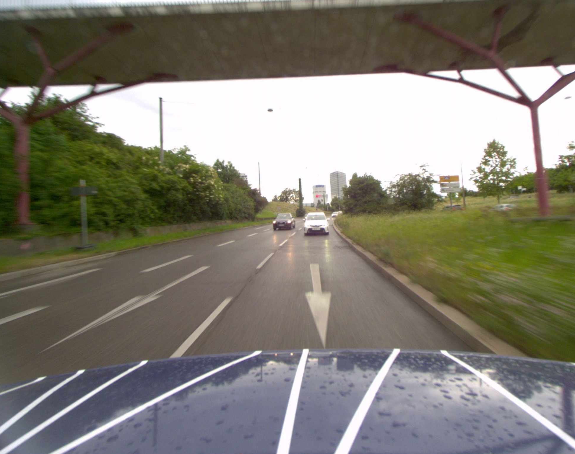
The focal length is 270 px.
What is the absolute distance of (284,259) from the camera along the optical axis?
32.7ft

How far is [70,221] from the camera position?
12.8 m

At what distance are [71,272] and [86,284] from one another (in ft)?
7.84

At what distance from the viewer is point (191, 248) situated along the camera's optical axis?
1435 centimetres

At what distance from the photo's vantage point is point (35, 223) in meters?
11.8

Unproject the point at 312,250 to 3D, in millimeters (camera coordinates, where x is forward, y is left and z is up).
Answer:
(11816, -1131, -1034)

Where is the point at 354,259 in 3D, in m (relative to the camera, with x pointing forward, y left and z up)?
(9.17, -2.35, -1.12)

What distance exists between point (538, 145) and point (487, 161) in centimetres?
4174

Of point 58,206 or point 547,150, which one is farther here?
point 58,206

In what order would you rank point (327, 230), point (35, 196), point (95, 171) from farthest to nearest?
point (327, 230) → point (95, 171) → point (35, 196)

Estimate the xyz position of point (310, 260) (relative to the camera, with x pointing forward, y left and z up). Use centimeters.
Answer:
(935, -86, -117)

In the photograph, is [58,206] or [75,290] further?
[58,206]

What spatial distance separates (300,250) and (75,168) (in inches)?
510

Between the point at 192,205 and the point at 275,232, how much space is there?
709 centimetres

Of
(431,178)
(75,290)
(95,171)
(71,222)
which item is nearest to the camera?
(75,290)

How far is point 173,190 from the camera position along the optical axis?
18756 millimetres

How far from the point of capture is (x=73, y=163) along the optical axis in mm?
15996

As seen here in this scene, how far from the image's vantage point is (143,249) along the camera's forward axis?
529 inches

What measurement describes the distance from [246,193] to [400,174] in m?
22.4

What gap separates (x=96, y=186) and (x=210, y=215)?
13.7m

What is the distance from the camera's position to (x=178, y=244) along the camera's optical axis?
1636cm

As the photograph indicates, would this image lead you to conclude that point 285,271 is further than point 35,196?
No

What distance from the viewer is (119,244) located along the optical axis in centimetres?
1356
